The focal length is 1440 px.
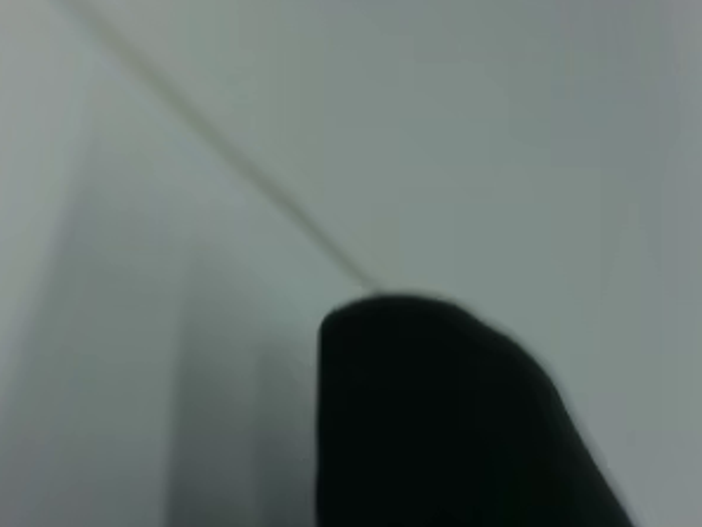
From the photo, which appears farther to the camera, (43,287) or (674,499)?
(674,499)

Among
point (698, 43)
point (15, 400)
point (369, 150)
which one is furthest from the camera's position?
point (698, 43)

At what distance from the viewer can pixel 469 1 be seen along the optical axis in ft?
1.496

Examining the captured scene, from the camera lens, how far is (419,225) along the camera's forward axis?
1.181 ft

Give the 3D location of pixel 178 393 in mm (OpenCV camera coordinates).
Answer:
(-30, 22, 246)

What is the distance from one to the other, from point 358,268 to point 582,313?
0.130 m

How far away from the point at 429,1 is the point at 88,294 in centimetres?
21.7

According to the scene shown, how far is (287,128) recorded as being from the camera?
0.321 m

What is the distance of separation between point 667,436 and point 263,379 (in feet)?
0.722

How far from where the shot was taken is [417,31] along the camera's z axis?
0.409 metres

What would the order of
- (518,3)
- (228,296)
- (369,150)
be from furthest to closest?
(518,3)
(369,150)
(228,296)

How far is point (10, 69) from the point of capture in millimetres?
243

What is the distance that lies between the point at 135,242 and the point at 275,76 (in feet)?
0.278

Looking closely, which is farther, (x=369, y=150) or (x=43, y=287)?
(x=369, y=150)

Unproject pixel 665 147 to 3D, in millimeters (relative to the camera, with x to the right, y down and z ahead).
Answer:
(123, -45, 583)

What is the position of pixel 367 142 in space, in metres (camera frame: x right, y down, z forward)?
(0.004, -0.029, 0.354)

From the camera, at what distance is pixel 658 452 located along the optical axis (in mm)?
442

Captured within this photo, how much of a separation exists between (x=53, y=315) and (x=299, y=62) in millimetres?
131

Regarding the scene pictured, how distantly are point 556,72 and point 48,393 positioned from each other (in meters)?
0.319

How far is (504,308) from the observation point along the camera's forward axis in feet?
1.264

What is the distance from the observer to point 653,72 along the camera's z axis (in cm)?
60.8

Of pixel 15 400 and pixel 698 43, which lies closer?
pixel 15 400

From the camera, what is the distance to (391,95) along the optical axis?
377 millimetres
